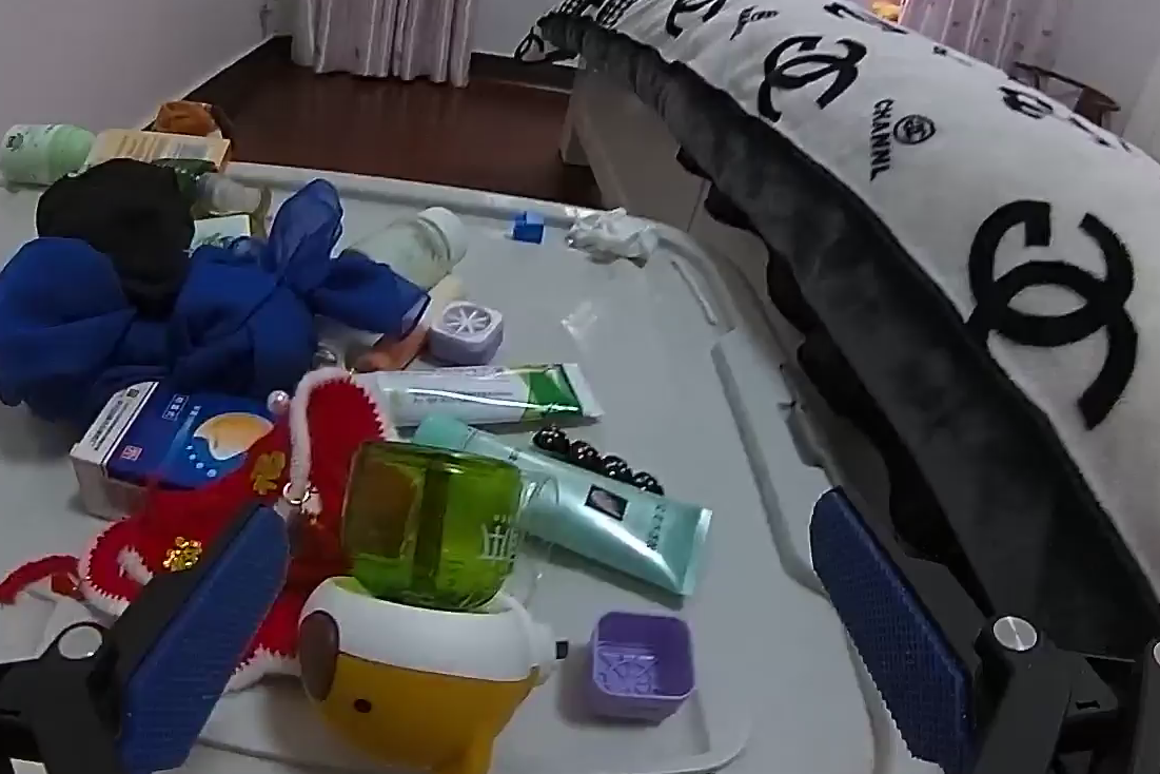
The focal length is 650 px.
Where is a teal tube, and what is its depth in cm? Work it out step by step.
Position in the image: (646, 536)
Opposite edges: (543, 540), (570, 465)
Size in the image = sqrt((570 - 543)^2 + (540 - 465)^2) = 80 px
Physical size: about 3.0 cm
Distance from the camera = focal length * physical size / size in the image = 650 * 3.0 / 80 = 24.4 cm
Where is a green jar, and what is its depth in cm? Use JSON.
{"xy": [429, 536], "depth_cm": 14.7}
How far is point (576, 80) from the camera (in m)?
1.511
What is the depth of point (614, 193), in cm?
111.3
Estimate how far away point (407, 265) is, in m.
0.323
